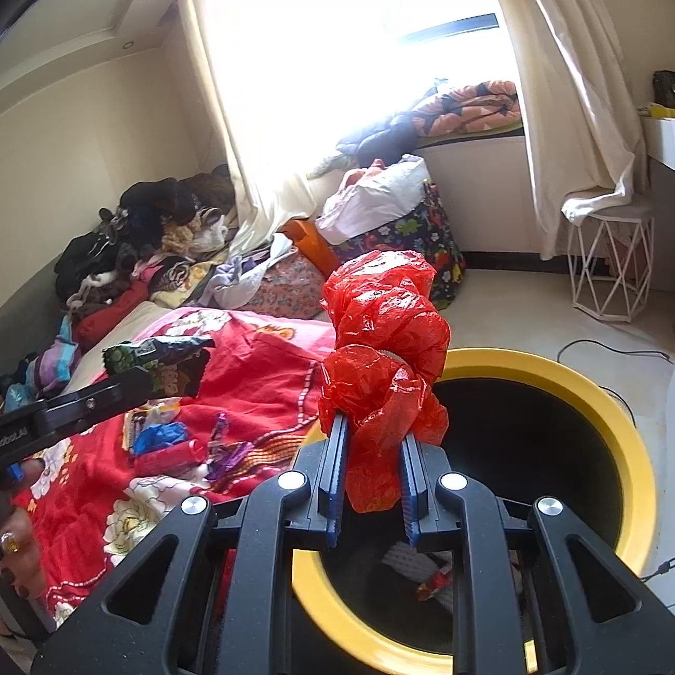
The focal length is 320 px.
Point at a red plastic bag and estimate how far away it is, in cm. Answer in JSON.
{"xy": [378, 306], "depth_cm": 14.0}
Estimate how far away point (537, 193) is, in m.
0.95
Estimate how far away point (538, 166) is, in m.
0.90
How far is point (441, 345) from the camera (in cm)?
13.7
